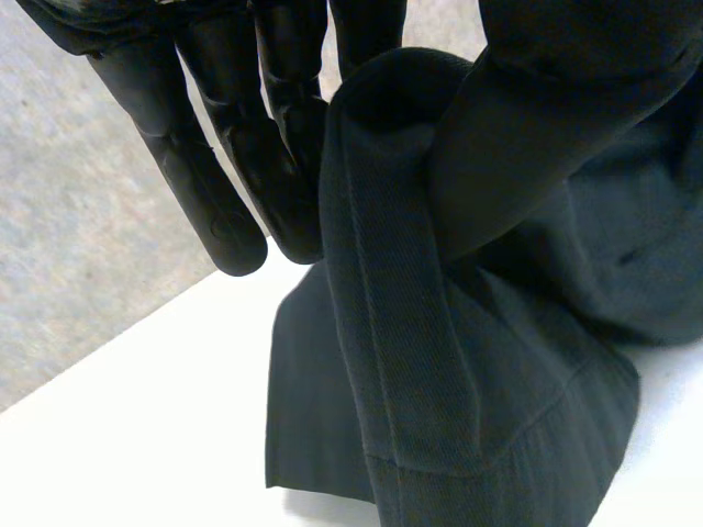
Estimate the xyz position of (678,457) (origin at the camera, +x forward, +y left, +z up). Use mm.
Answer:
(281, -214, -125)

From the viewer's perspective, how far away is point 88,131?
1.846 ft

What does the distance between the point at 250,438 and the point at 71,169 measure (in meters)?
0.43

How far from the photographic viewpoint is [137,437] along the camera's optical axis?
1.536ft

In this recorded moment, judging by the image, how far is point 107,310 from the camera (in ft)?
2.06

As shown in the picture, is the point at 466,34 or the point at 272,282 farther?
the point at 466,34

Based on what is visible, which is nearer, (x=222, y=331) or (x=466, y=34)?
(x=222, y=331)

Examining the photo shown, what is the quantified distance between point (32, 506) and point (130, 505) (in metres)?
0.12

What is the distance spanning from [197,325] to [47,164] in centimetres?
28.1

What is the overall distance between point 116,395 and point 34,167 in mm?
308

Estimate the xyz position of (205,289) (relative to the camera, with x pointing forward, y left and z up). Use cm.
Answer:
(66.1, 22.5, -3.4)

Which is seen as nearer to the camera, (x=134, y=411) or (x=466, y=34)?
(x=134, y=411)

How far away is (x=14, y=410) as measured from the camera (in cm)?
58.4

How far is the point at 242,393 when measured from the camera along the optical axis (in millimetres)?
466

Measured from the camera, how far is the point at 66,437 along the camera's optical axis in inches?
19.78

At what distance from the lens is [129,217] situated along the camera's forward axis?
0.61m

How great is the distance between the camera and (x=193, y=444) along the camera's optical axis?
43.6cm

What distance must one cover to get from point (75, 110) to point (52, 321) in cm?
28.8

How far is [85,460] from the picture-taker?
0.46m

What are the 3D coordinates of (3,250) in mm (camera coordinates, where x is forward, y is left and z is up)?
(548, 447, 21)

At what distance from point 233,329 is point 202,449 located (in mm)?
163
